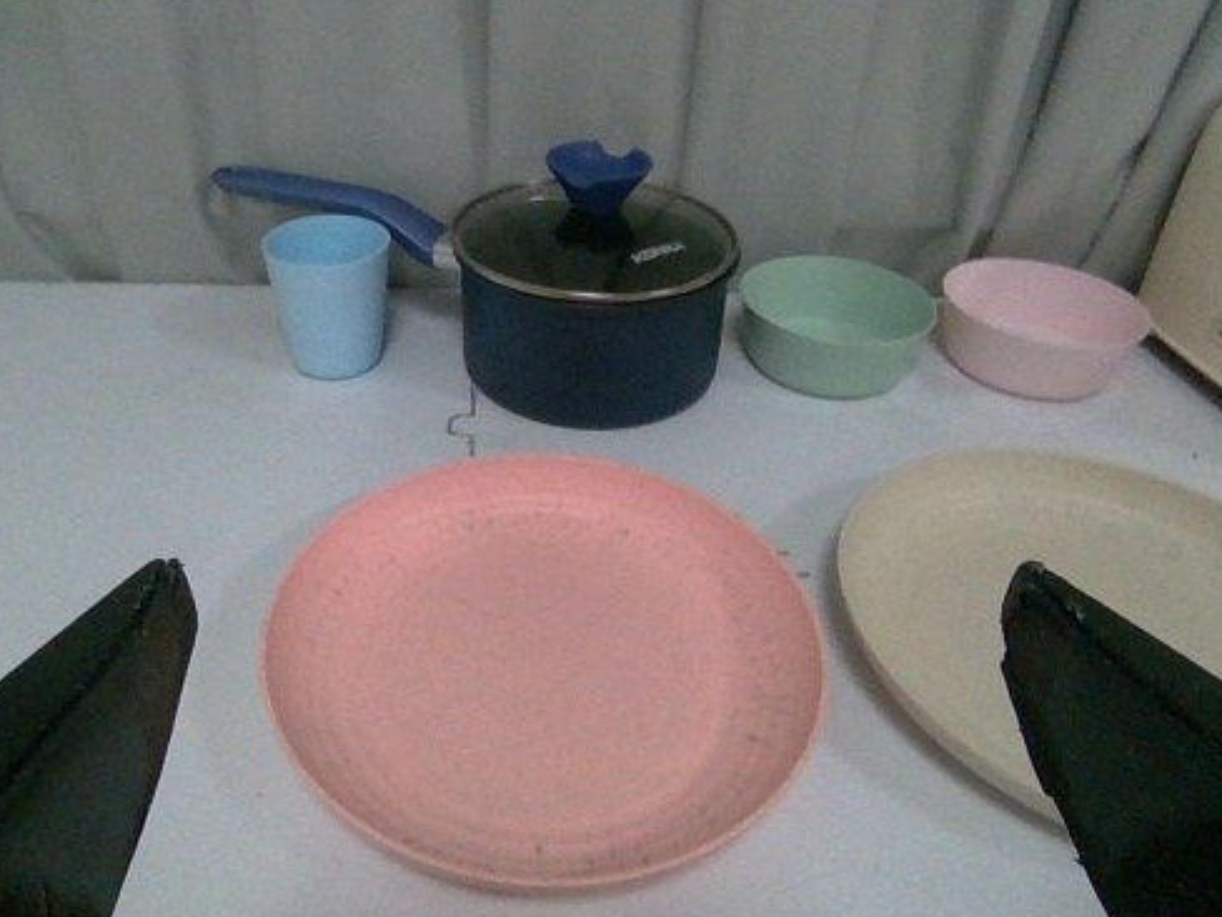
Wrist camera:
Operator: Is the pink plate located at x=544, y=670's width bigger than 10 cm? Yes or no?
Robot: yes
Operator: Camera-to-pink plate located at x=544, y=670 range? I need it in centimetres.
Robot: approximately 42 cm
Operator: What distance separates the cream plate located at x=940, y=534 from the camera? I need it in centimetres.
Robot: approximately 48 cm
